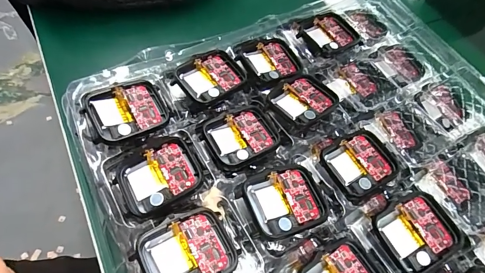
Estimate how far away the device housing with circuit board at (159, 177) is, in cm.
17.6
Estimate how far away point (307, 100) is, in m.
0.211
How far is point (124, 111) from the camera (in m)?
0.185
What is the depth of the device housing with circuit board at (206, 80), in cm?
21.5
